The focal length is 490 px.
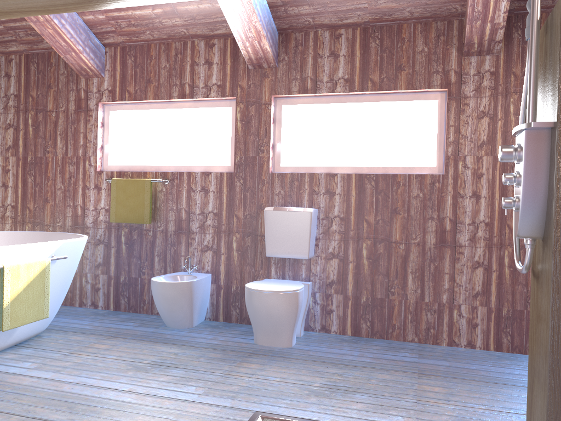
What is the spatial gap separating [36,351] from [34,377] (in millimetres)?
476

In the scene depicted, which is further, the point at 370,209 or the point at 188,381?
the point at 370,209

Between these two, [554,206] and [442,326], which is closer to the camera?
[554,206]

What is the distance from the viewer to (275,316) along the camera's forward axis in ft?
10.0

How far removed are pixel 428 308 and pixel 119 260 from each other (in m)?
2.48

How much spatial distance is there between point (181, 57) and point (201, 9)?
0.48 metres

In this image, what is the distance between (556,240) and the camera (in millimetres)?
1244

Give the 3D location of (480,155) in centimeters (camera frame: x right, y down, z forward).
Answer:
(133, -36, 323)

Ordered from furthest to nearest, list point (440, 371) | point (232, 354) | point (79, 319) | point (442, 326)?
point (79, 319) → point (442, 326) → point (232, 354) → point (440, 371)

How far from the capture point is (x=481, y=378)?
2682 millimetres

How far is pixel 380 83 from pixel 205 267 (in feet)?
6.27

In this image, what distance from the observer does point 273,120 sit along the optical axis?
147 inches

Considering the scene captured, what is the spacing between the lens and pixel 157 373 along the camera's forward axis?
8.54ft

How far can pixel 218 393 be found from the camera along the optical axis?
2356 mm

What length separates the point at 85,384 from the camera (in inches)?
95.2

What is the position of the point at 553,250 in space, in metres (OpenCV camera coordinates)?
(0.70, 0.10, 1.25)

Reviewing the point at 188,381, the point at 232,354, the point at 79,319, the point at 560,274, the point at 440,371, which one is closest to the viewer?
the point at 560,274

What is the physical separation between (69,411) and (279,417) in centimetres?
91

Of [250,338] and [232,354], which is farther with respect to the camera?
[250,338]

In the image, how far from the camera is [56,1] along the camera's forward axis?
8.58ft

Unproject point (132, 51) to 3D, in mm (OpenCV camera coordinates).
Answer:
(-1222, -1318, 4023)

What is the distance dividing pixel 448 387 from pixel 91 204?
10.2ft

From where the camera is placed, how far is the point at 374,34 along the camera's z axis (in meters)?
3.44
